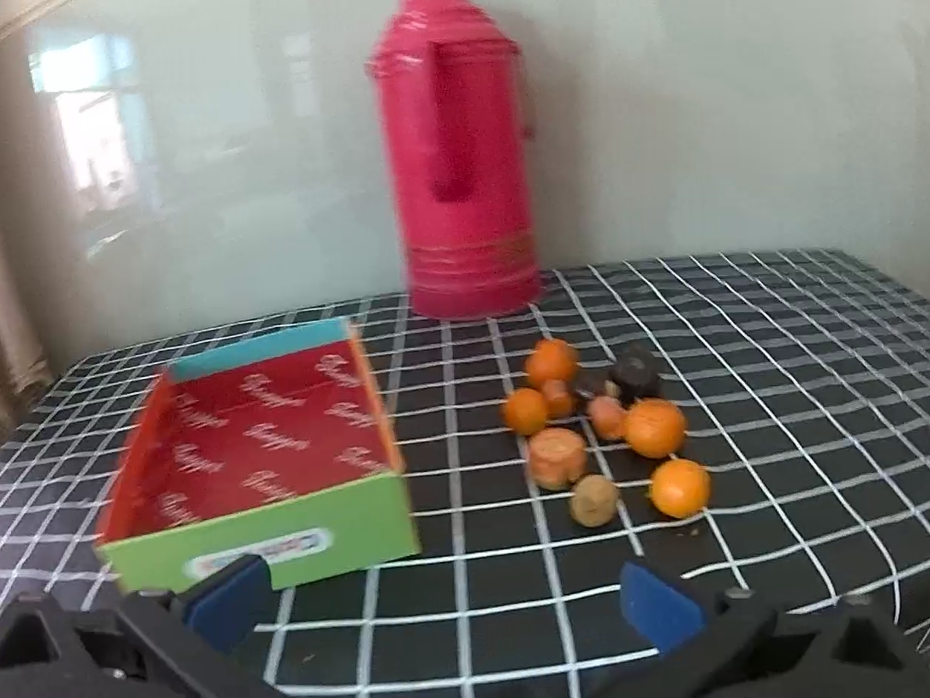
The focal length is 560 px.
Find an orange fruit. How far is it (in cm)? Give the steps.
Position in the image: (654, 425)
Opposite edges: (655, 398), (655, 459)
Apparent span = 459 - 398 = 61 px
True span: about 3.7 cm
Depth = focal length * true span / apparent span = 560 * 3.7 / 61 = 34.0 cm
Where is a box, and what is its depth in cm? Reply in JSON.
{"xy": [262, 445], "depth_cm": 39.5}
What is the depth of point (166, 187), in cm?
58.5
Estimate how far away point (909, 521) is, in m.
0.237
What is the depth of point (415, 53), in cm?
39.0
